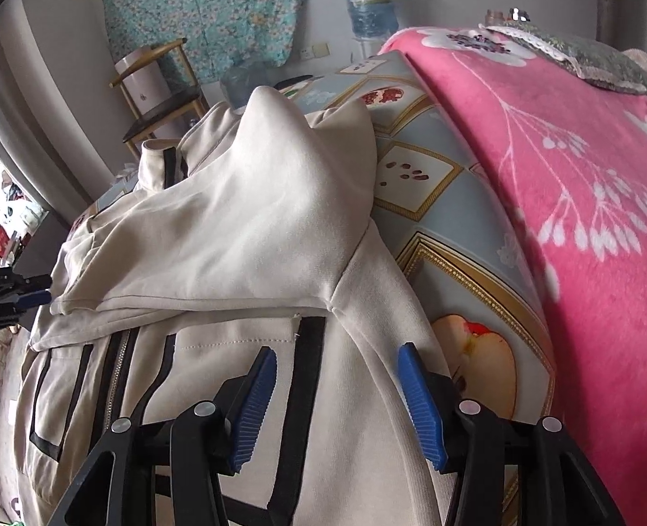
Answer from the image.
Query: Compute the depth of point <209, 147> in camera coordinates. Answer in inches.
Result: 12.2 inches.
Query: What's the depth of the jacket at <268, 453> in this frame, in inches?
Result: 4.9 inches.
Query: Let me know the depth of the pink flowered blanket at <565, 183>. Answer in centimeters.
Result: 15.5 centimeters.
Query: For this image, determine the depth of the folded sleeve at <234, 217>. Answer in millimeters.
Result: 193 millimeters.
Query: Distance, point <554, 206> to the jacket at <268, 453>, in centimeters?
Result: 23.9 centimeters.
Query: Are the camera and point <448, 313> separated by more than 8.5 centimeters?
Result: Yes.
